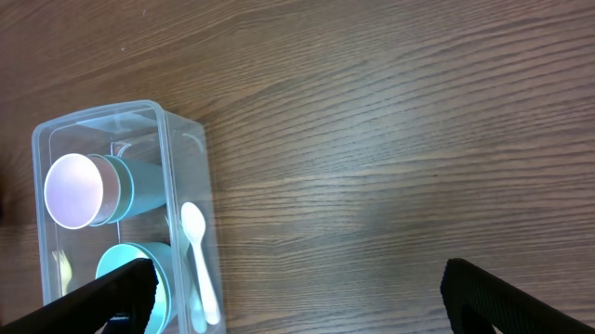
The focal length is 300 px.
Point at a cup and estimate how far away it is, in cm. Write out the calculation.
Location: (81, 186)
Edges: (81, 154), (81, 227)
Apparent size = 227 - 154 = 73 px
Real size ≈ 7.3 cm
Depth = focal length × real size / apparent size = 300 × 7.3 / 73 = 30.0 cm
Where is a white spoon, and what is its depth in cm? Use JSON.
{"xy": [192, 218], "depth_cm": 37.9}
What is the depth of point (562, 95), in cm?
29.3
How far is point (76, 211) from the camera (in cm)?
29.7
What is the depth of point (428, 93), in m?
0.327
